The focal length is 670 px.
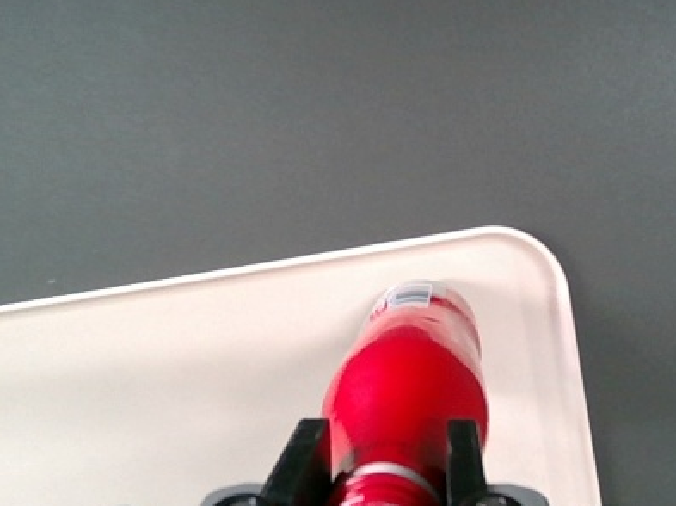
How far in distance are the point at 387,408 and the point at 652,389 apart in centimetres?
20.4

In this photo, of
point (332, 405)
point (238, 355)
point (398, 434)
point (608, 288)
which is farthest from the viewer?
point (238, 355)

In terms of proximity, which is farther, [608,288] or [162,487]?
[162,487]

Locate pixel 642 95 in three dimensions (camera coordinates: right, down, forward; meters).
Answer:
(0.145, -0.075, 0.299)

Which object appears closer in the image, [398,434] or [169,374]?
[398,434]

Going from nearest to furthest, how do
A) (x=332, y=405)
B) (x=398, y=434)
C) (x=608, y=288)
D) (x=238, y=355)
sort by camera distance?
(x=398, y=434)
(x=332, y=405)
(x=608, y=288)
(x=238, y=355)

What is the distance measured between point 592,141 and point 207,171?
19.0cm

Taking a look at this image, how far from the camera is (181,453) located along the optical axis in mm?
357

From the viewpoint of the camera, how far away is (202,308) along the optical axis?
0.35 m

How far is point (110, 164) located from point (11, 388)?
0.13 meters

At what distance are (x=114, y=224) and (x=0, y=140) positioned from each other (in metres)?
0.07

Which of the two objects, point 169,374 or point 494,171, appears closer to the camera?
point 494,171

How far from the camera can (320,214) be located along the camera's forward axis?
0.33 m

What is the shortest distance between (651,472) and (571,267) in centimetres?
11.0

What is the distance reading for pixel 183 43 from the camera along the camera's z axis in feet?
1.10

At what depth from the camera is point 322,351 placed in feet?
1.11

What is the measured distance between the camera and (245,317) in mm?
344

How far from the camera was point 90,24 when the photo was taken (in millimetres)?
344

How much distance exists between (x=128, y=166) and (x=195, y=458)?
0.504 feet

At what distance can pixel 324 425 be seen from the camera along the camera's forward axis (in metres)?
0.15

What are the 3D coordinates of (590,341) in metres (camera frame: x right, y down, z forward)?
(0.124, 0.044, 0.315)

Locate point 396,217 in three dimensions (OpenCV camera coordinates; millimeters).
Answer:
(29, -17, 326)

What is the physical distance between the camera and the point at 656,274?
306 millimetres
